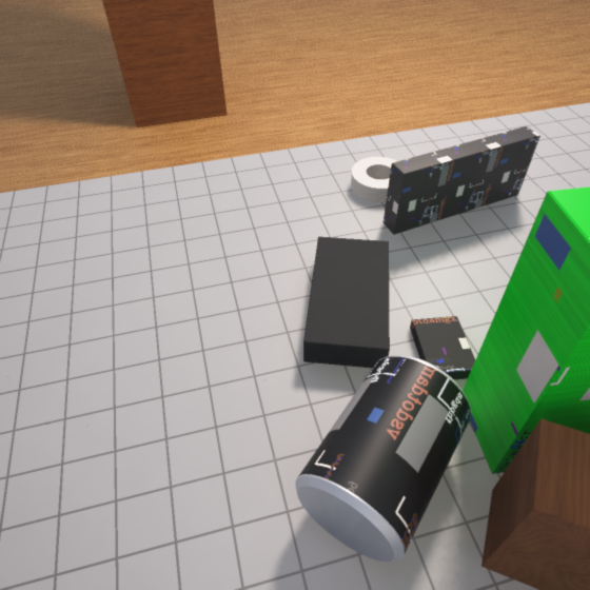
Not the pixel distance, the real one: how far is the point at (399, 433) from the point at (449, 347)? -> 5.5 inches.
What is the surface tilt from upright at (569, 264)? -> 0°.
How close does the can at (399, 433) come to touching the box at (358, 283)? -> 1.0 inches.
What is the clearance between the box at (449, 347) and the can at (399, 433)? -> 1.3 inches.
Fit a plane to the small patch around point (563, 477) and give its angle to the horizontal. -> 0°.
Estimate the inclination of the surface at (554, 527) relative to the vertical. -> 0°.
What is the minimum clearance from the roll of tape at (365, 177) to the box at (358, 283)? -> 3.9 inches.
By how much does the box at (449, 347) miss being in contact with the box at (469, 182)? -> 4.9 inches.
